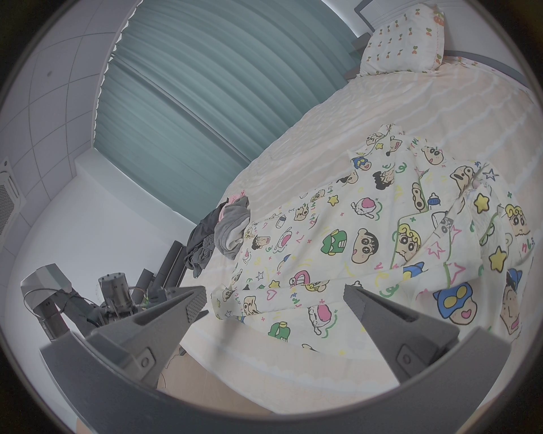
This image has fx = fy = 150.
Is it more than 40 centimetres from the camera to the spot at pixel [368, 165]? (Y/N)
N
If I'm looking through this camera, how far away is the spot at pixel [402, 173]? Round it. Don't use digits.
seventeen centimetres
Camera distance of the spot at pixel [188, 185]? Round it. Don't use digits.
one hundred ninety-three centimetres
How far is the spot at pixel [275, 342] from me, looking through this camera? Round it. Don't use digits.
twenty centimetres
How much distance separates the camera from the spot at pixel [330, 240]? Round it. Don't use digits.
twenty-five centimetres
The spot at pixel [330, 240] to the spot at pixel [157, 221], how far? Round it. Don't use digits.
two hundred sixty-nine centimetres
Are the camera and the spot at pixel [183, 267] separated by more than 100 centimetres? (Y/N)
Y
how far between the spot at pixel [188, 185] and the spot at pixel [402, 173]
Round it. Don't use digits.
two hundred twenty-eight centimetres
